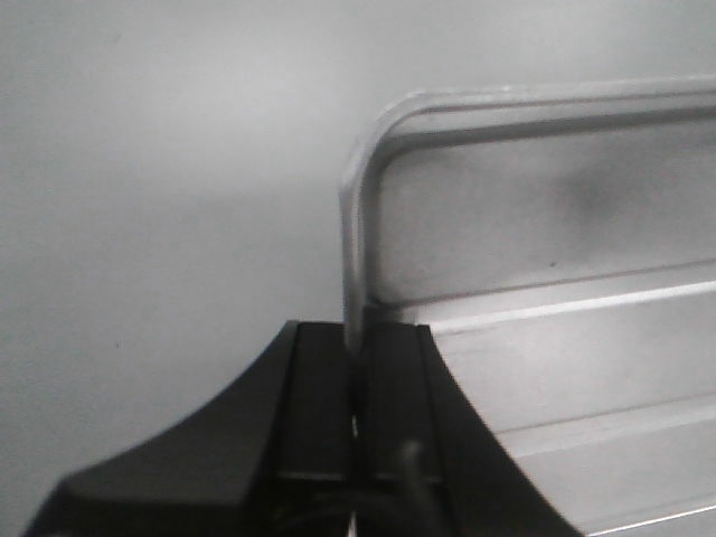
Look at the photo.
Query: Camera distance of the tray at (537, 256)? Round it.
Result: About 16 cm from the camera.
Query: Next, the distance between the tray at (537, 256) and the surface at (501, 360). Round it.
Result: Somewhere around 3 cm.
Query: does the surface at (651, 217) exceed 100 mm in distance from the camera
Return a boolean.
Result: true
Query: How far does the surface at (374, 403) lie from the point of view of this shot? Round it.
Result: Its depth is about 9 cm.
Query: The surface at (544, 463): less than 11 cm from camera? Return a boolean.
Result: false
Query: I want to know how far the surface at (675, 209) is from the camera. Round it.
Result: The depth is 16 cm.
